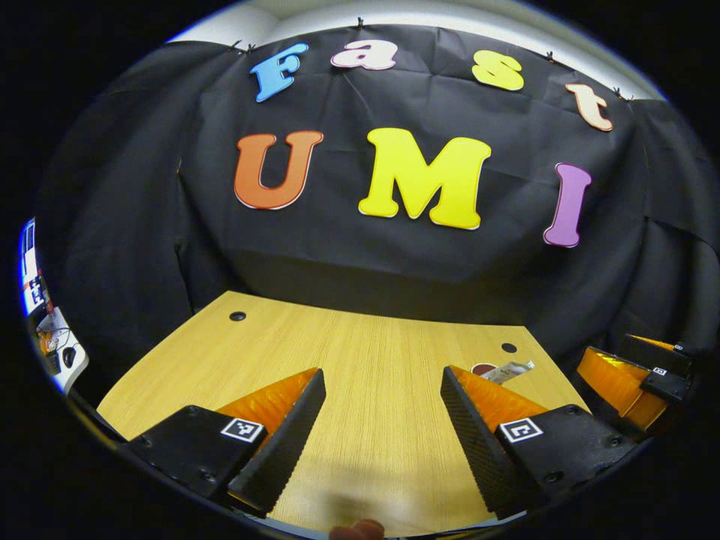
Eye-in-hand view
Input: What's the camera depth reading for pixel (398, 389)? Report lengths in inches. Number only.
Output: 12.9
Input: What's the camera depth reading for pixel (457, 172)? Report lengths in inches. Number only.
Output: 15.7
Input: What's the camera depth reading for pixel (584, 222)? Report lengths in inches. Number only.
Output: 14.9
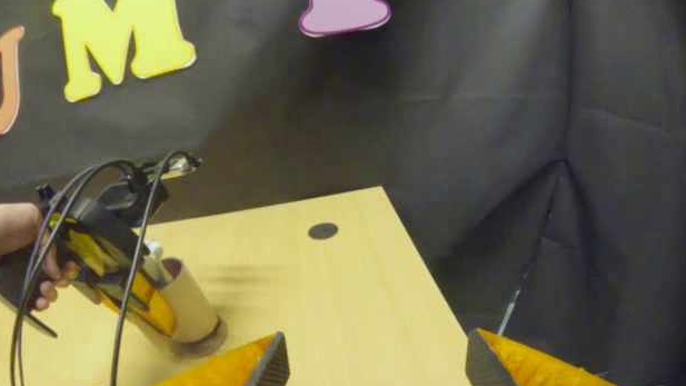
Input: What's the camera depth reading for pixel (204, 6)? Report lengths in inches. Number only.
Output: 23.3
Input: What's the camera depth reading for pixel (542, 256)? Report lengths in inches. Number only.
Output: 32.4
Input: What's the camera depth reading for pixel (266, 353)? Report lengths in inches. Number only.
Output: 5.1
